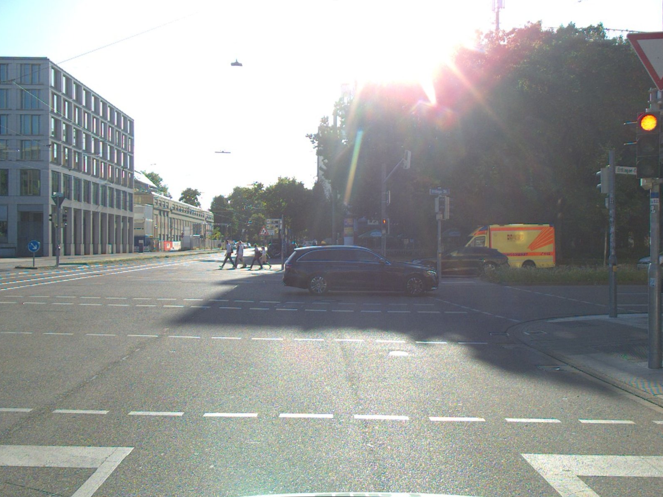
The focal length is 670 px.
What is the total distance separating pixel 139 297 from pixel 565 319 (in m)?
11.1

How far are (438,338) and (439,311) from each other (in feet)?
14.8

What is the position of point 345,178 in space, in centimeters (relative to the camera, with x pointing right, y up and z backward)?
(105, 486, -4866)

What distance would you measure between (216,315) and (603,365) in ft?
27.2

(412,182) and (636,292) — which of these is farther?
(412,182)

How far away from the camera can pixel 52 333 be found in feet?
37.1

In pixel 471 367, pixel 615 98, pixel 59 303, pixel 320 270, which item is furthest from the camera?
pixel 615 98

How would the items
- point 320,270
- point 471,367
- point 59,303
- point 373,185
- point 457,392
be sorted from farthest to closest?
point 373,185, point 320,270, point 59,303, point 471,367, point 457,392

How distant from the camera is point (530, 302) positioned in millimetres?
18446

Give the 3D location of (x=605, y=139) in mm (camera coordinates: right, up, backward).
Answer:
(17587, 6665, -42899)

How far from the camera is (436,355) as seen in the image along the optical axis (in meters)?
9.92

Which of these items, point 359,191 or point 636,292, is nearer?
point 636,292

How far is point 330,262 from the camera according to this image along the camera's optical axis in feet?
66.6

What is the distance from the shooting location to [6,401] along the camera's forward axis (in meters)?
6.58

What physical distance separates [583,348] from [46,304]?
39.9 ft

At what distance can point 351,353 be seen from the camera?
982cm

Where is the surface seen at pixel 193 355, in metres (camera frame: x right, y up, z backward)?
(-1.92, -1.43, -9.35)

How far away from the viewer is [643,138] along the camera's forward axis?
851 centimetres

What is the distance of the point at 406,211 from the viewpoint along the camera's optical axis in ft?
160

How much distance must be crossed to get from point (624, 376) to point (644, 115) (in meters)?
3.16

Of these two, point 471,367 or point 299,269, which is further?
point 299,269

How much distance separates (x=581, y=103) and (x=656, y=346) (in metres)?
34.8

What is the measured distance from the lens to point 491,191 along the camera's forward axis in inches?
1818
